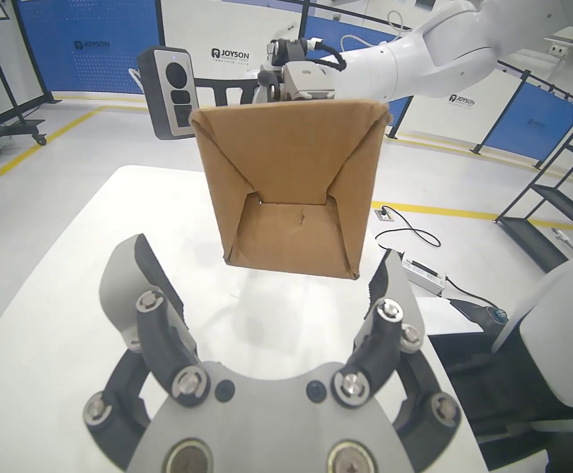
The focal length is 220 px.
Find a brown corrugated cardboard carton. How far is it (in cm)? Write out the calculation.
Pixel: (291, 171)
Endpoints: (274, 270), (292, 101)
Apparent size = √((292 - 274)² + (270 - 101)²) = 170 px
Actual size ≈ 8.3 cm
Depth = focal length · actual size / apparent size = 220 · 8.3 / 170 = 10.7 cm
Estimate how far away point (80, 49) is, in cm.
206.3
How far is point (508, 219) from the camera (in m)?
1.696
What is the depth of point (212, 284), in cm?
32.4
